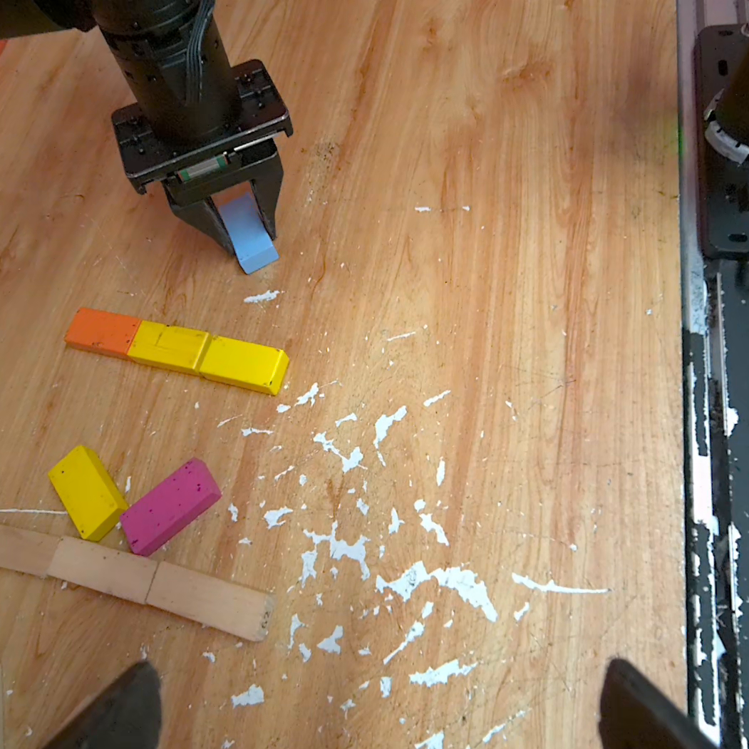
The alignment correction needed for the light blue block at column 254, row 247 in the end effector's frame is 9.6 cm to the left and 2.8 cm up.
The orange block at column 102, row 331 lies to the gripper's left.
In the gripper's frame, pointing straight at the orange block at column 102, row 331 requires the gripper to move down.
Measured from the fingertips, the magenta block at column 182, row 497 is 25.0 cm away.
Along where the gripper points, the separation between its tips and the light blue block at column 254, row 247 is 32.1 cm.
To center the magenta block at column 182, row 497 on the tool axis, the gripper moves 12.7 cm to the left and 9.7 cm down.
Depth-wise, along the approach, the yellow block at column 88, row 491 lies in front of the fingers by 20.6 cm.
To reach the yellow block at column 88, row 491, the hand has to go left.
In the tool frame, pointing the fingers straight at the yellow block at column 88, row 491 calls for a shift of 19.8 cm to the left and 10.3 cm down.
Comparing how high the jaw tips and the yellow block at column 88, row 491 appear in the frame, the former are lower.
